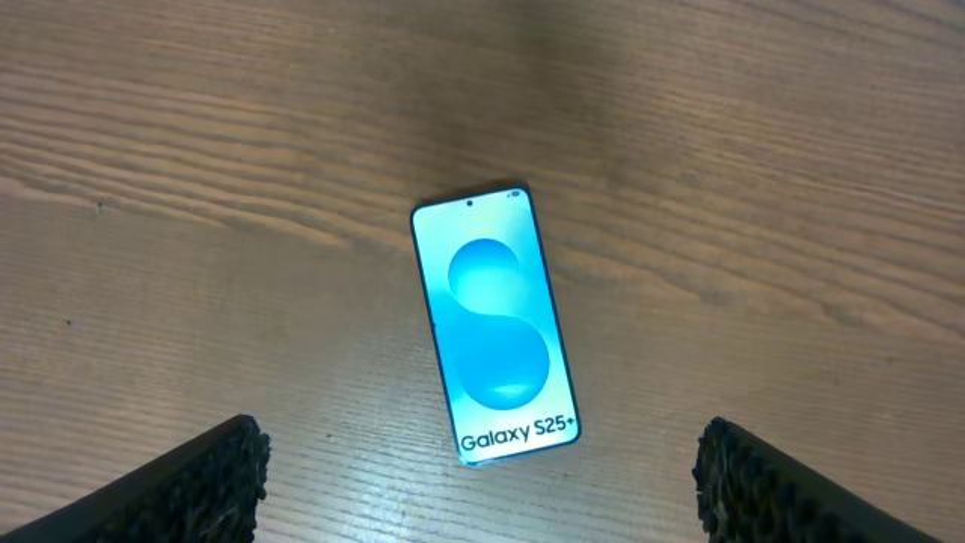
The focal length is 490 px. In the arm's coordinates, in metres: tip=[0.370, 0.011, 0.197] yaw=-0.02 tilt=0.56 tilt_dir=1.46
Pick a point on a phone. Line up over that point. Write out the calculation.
Phone: at (493, 323)
Spot straight below the gripper: (463, 361)
Offset right in the image ≈ 0.018 m
Offset up in the image ≈ 0.023 m
Image right, in the arm's axes = (cos(yaw), sin(yaw)) = (cos(-0.02), sin(-0.02)) = (1.000, -0.020)
Image up, in the arm's axes = (-sin(yaw), cos(yaw)) = (0.020, 1.000)
Move = offset right × image right + offset up × image up = 0.018 × (1.000, -0.020) + 0.023 × (0.020, 1.000) = (0.018, 0.023) m
New position = tip + move = (0.370, 0.011) + (0.018, 0.023) = (0.388, 0.034) m
Length of the move = √(0.018² + 0.023²) = 0.029 m
Lined up already (within 0.02 m)? 0.029 ≥ 0.02, so no
